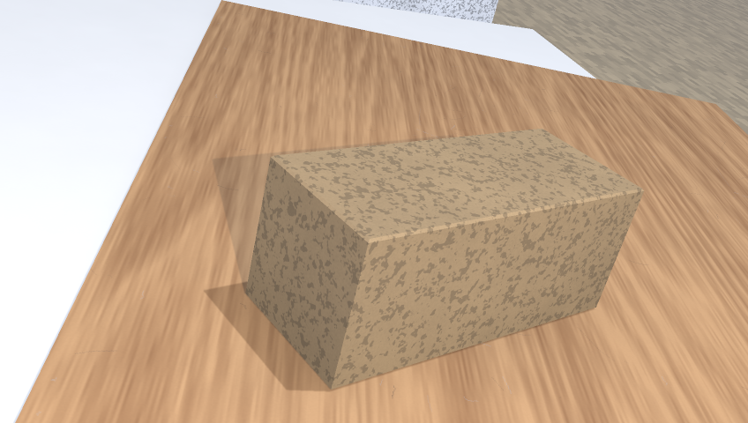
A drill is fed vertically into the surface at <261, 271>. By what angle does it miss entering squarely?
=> Approximately 90 deg.
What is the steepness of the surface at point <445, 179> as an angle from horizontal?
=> Approximately 0 deg.
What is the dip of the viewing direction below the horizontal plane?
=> Approximately 27 deg.
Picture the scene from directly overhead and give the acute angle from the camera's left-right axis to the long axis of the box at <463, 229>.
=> Approximately 37 deg.
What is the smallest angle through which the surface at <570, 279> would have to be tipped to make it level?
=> Approximately 90 deg.
